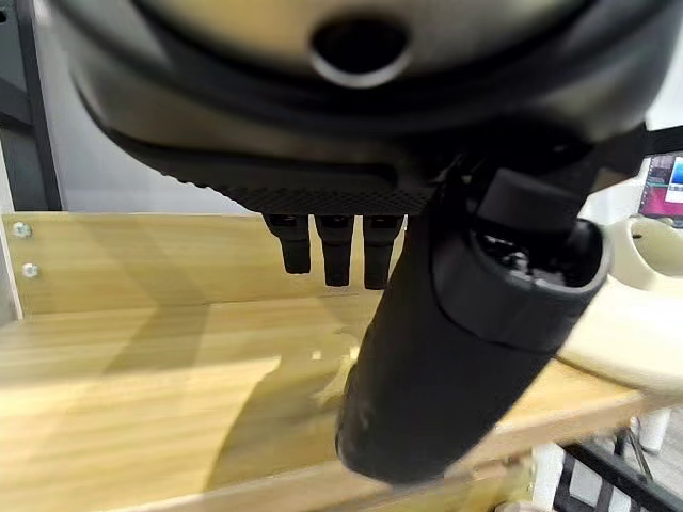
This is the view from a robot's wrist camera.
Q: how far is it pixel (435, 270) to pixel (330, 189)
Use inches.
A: 1.1 in.
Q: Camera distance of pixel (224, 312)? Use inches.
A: 11.8 in.
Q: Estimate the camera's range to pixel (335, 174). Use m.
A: 0.062 m.
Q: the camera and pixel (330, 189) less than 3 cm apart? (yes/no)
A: No.
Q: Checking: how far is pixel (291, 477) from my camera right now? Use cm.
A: 10.9 cm.
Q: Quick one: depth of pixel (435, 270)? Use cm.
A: 6.1 cm.
